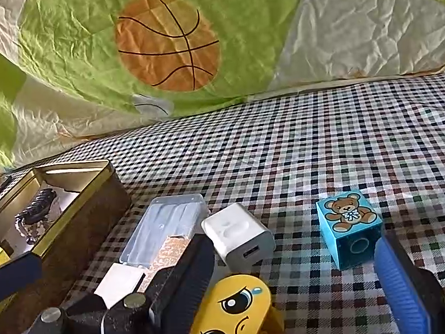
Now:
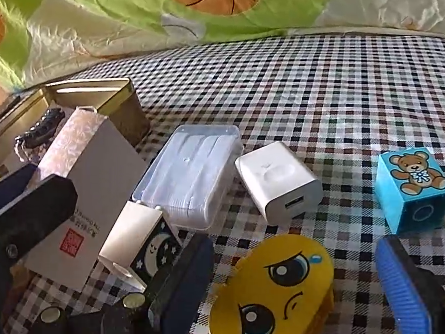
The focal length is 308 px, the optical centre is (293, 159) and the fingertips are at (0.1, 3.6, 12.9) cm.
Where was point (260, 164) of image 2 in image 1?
[221, 223]
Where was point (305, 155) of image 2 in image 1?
[262, 211]
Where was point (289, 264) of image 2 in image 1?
[237, 297]
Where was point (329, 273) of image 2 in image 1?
[268, 300]
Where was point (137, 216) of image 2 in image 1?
[123, 274]
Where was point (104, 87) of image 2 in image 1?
[88, 168]
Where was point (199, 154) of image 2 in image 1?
[171, 220]
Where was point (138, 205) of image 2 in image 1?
[124, 266]
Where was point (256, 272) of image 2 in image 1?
[213, 306]
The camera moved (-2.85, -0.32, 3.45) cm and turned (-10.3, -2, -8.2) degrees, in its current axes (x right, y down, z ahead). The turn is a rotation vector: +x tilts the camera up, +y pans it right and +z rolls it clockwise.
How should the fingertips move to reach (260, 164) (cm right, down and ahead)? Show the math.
Same point in image 1: (221, 223)
Lens distortion: too large to triangulate
Depth by eye ≈ 18.8 cm
Right of the camera = (x - centre x) · depth / focal length = (260 - 293) · 18.8 / 308 = -2.0 cm
Down from the camera = (y - centre y) · depth / focal length = (164 - 159) · 18.8 / 308 = 0.3 cm
Offset = (right, down, depth) - fingertips = (-2.0, 0.3, 18.8) - (0.1, 3.6, 12.9) = (-2.1, -3.3, 5.9) cm
Between the fingers? no
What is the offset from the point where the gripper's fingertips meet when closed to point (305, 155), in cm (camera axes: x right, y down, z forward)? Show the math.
Same point in image 1: (262, 211)
Lens distortion: small
With the camera's turn undone = (262, 211) rotated by (10.3, 2, 8.2) degrees = (270, 151)
Shift in x = 270 - 305 = -35 px
Pixels from centre = 270 - 293 = -23 px
Depth = (focal length · move right - pixels from centre · move ahead) / shift = (308 · (-2.85) - (-23) · 3.45) / (-35) = (-877.8 - (-79.35)) / (-35) = -798.45 / (-35) = 22.8 cm
Right of the camera = (x - centre x) · depth / focal length = (305 - 293) · 22.8 / 308 = 0.9 cm
Down from the camera = (y - centre y) · depth / focal length = (155 - 159) · 22.8 / 308 = -0.3 cm
Offset = (right, down, depth) - fingertips = (0.9, -0.3, 22.8) - (0.1, 3.6, 12.9) = (0.8, -3.9, 9.9) cm
Between the fingers? no
